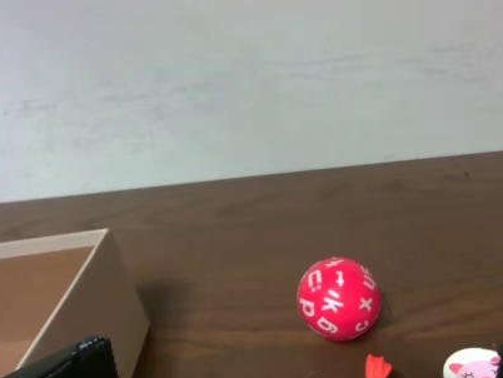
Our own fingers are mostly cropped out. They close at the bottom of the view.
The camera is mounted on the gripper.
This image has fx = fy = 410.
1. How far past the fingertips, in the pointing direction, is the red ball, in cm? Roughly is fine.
17 cm
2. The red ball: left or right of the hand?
Right
